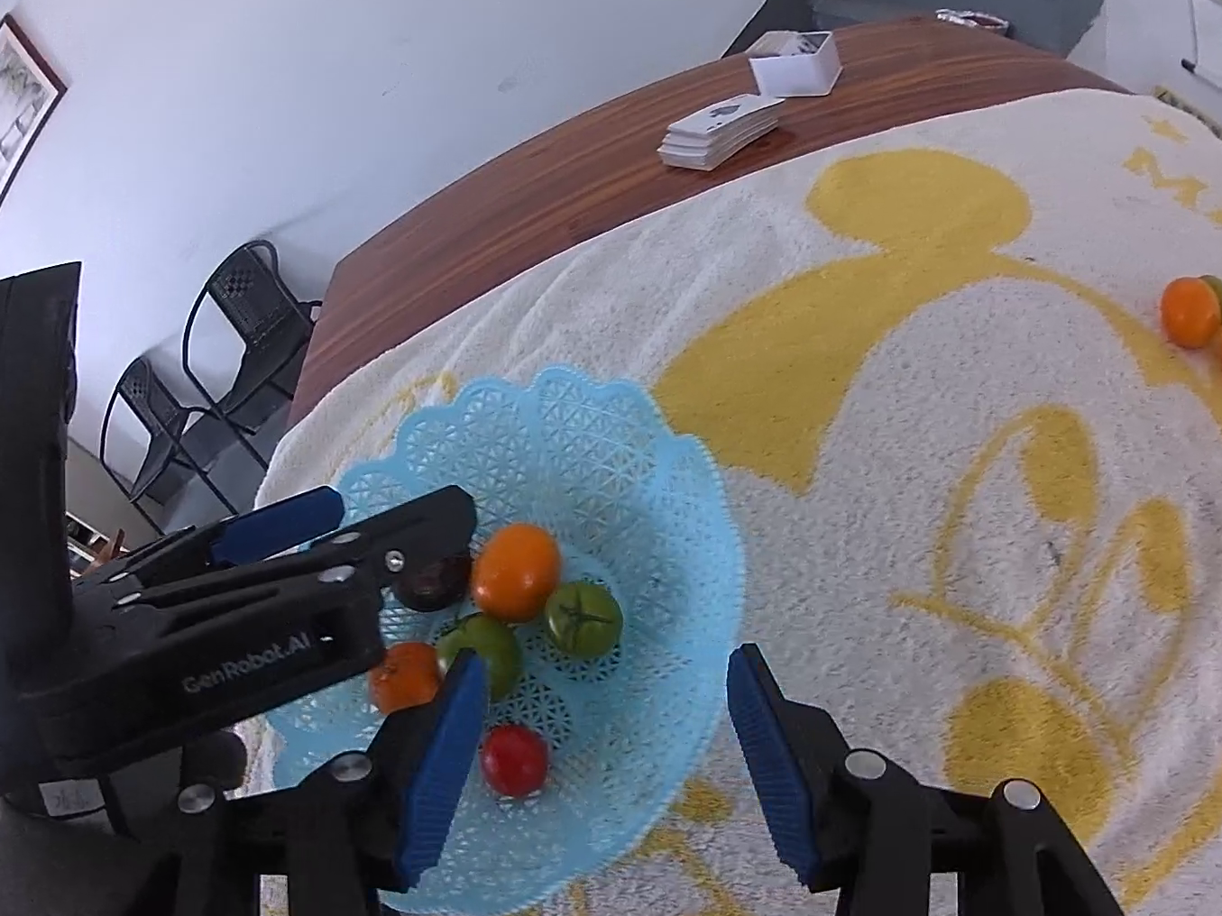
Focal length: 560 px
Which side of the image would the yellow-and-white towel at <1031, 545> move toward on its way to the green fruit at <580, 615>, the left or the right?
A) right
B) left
B) left
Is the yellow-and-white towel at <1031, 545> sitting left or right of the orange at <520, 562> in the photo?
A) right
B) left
A) right
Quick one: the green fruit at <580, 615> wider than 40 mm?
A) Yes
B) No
B) No
